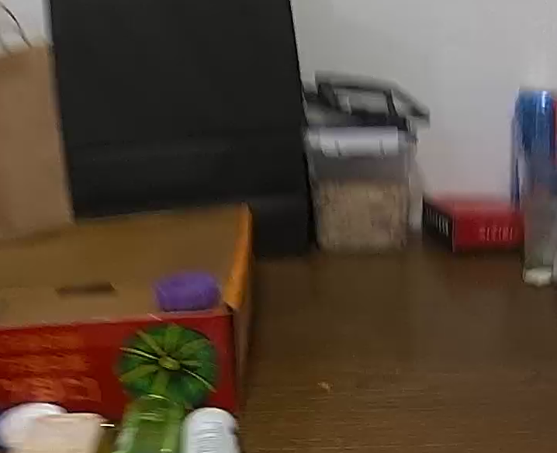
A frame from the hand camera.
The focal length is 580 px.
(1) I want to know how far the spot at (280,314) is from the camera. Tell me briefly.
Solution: Approximately 458mm.
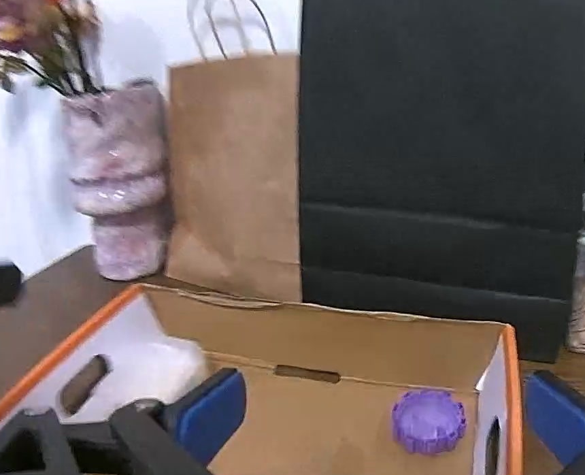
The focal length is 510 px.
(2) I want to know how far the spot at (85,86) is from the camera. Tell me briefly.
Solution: Approximately 556mm.
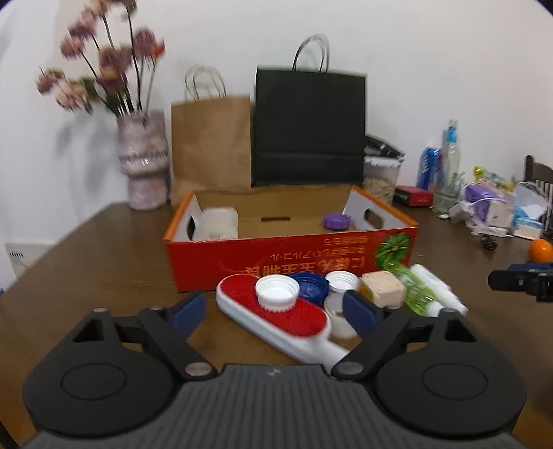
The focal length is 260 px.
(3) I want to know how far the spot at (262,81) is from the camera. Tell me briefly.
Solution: Approximately 488mm.
